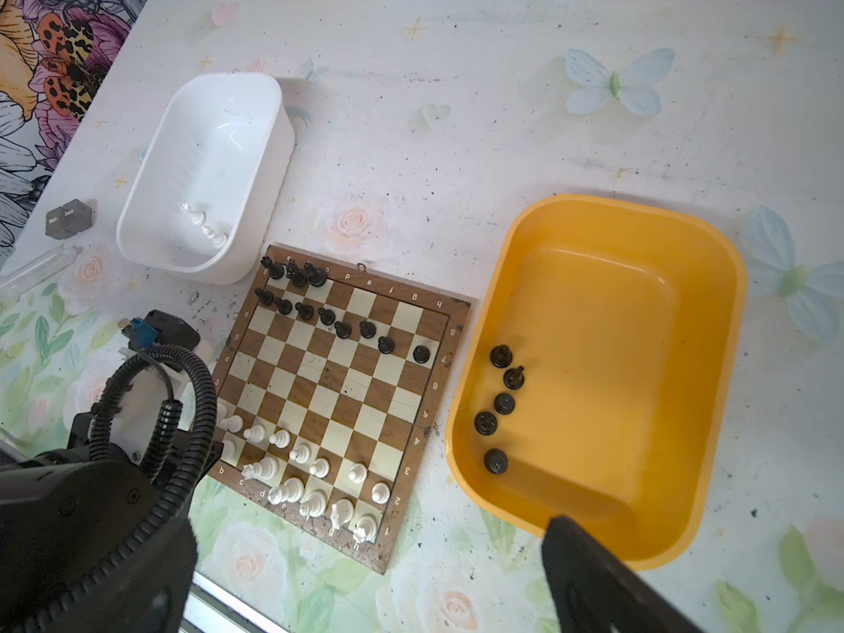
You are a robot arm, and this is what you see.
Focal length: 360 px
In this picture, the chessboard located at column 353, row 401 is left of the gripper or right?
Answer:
left
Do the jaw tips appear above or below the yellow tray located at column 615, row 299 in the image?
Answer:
below
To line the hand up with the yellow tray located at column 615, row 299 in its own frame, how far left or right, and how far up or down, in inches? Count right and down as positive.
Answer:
(8.9, 1.3)
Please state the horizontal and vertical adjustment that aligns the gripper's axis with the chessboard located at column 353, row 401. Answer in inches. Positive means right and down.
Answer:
(-0.5, 4.9)
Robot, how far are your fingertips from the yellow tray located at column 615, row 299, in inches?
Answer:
12.9
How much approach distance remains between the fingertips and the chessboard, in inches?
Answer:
8.6
